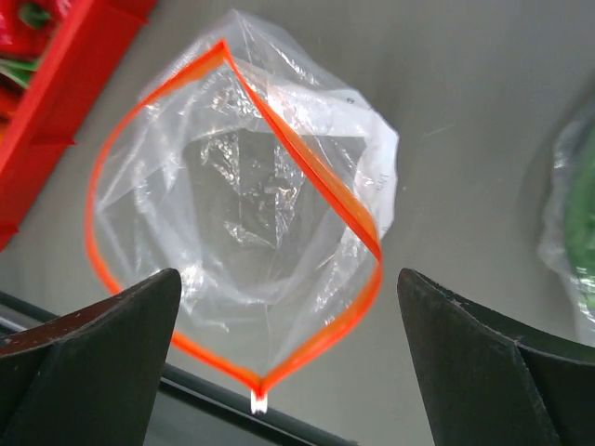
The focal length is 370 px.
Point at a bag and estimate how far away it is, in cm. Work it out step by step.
Position in the image: (246, 178)
Endpoints: (133, 109), (369, 305)
Size in the image = √((369 − 133)² + (305 − 109)²) = 307 px
Real size ≈ 28.3 cm
Depth = focal length × real size / size in the image = 370 × 28.3 / 307 = 34.1 cm
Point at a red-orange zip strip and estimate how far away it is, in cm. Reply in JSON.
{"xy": [346, 322], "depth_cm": 32.4}
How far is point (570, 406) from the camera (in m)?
0.057
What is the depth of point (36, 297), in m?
0.451
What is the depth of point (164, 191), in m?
0.356
